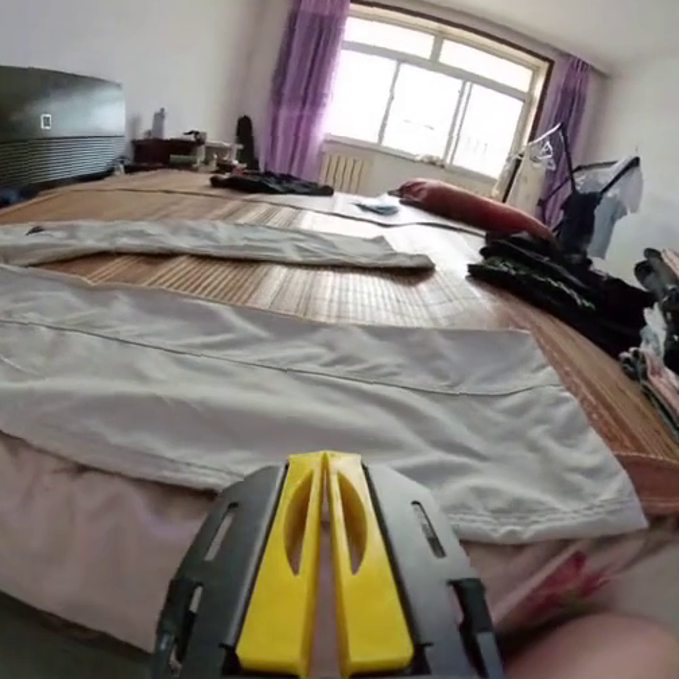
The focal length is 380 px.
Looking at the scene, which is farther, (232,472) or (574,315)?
(574,315)

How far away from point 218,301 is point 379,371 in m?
0.213

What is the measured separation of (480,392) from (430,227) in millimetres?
1070

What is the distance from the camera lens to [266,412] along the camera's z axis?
0.992 feet

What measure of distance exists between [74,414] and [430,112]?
4.813m

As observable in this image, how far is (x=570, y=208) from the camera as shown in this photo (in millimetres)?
2429

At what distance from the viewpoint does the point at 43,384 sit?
0.264 m

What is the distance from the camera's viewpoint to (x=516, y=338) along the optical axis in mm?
479

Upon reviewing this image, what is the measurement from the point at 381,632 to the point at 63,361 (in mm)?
369

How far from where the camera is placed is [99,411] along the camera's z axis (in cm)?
26.1

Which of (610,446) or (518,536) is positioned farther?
(610,446)

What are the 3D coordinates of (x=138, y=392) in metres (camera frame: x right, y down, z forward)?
(-0.167, 0.039, 0.292)

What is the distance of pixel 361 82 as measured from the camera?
3950mm

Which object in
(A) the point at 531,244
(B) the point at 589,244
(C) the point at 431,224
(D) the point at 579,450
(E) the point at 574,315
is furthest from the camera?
(B) the point at 589,244

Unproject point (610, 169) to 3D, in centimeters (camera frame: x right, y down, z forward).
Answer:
(234.1, -157.8, 277.3)

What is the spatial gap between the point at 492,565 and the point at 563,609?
96 millimetres

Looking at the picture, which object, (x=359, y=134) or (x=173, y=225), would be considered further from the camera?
(x=359, y=134)

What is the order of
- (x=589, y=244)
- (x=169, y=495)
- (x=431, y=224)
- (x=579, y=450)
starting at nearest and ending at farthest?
1. (x=169, y=495)
2. (x=579, y=450)
3. (x=431, y=224)
4. (x=589, y=244)

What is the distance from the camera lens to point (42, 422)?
0.231 m

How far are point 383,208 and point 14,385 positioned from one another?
1555 millimetres

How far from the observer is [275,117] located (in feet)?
13.100

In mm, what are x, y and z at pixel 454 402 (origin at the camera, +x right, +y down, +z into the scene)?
(115, 59, 370)

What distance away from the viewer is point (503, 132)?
4.102 meters
